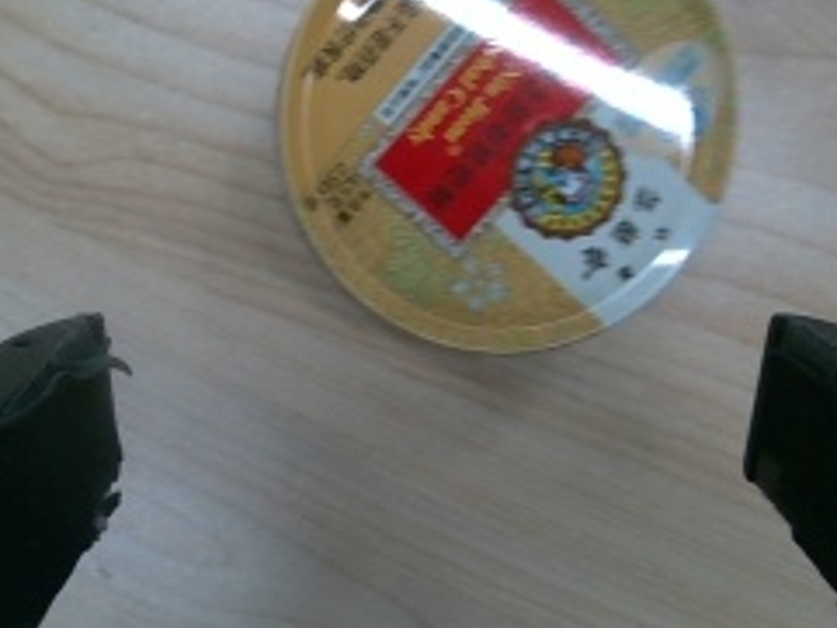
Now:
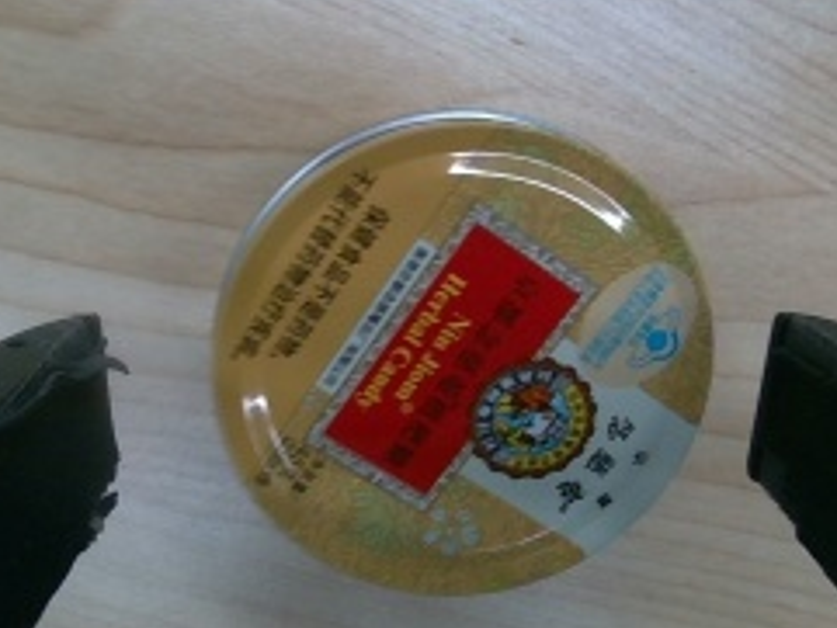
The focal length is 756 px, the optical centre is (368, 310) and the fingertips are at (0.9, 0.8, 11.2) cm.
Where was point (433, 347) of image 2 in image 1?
[485, 92]
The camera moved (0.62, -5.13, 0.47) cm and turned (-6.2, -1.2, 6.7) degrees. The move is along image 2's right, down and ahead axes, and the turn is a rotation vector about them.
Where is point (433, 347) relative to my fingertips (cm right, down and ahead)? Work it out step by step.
In image 1: (485, 92)
Lens distortion: small
Corrected for the turn = (485, 92) rotated by (6.2, 1.2, -6.7) degrees = (474, -14)
Disparity in y = -14 - 347 = -361 px
Pixels from centre = -14 - 310 = -324 px
Depth = (focal length * move down - pixels from centre * move ahead) / disparity = (756 * (-5.13) - (-324) * 0.47) / (-361) = (-3878.28 - (-152.28)) / (-361) = -3726 / (-361) = 10.3 cm
Right of the camera = (x - centre x) * depth / focal length = (433 - 368) * 10.3 / 756 = 0.9 cm
Down from the camera = (y - centre y) * depth / focal length = (347 - 310) * 10.3 / 756 = 0.5 cm
Offset = (right, down, depth) - fingertips = (0.9, 0.5, 10.3) - (0.9, 0.8, 11.2) = (0.0, -0.3, -0.9) cm
Between the fingers? yes
